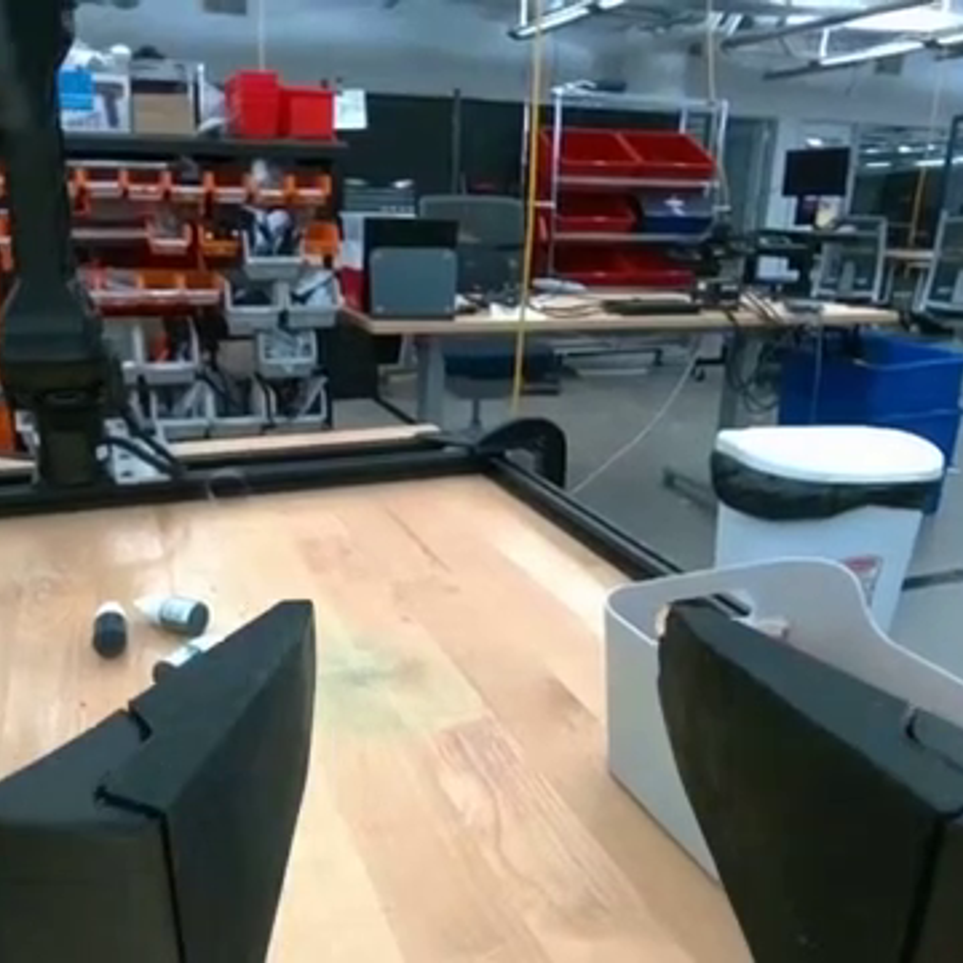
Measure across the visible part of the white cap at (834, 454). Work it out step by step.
Real size ≈ 43.9 cm
Opposite edges: (728, 454), (942, 454)
Size in pixels = 942 - 728 = 214 px
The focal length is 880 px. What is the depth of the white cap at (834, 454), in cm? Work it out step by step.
Distance = focal length × real size / size in pixels = 880 × 43.9 / 214 = 180.5 cm
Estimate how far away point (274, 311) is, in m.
2.152
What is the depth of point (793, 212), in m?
4.795
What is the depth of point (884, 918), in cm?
6.5
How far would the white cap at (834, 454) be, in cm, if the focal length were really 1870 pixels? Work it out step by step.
Distance = focal length × real size / size in pixels = 1870 × 43.9 / 214 = 383.6 cm
